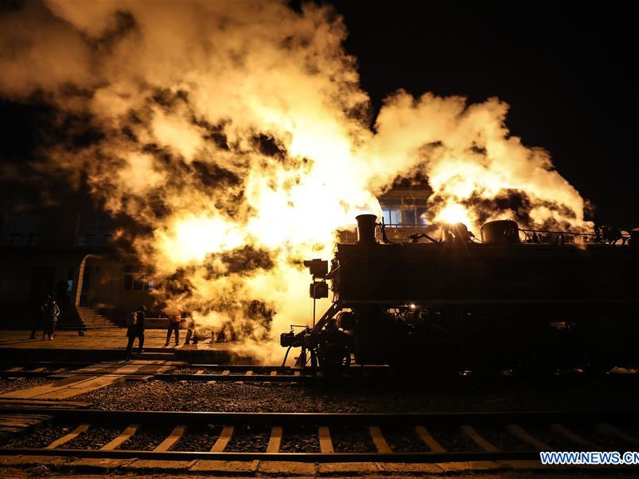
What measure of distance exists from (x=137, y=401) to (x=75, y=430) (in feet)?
4.72

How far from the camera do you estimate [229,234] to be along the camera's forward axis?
1421 centimetres

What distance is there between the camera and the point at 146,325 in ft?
64.6

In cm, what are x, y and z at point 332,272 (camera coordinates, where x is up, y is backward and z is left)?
(-89, -886, -34)

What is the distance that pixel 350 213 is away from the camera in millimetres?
13711

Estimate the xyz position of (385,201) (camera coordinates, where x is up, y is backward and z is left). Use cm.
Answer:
(266, -2357, -470)

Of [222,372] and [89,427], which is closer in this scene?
[89,427]

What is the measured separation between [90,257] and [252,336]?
55.1 ft

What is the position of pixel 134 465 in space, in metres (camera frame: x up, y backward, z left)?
(-2.41, -3.43, 1.97)

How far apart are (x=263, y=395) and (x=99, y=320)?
19988 mm

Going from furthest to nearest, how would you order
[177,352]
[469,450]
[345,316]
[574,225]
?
[574,225], [177,352], [345,316], [469,450]

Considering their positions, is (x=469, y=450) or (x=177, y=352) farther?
(x=177, y=352)

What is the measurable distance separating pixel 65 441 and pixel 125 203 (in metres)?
25.1

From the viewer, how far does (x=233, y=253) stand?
51.8 feet

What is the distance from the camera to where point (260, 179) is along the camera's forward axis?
13478 millimetres

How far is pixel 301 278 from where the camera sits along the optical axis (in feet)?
43.7

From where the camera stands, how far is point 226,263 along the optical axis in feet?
52.6

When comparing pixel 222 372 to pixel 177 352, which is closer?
pixel 222 372

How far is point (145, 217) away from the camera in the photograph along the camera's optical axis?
931 inches

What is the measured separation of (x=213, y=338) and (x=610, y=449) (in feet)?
41.8

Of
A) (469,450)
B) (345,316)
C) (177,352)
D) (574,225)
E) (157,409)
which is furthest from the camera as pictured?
(574,225)

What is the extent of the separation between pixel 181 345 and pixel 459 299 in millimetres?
10337

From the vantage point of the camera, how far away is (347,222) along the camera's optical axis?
1397 centimetres
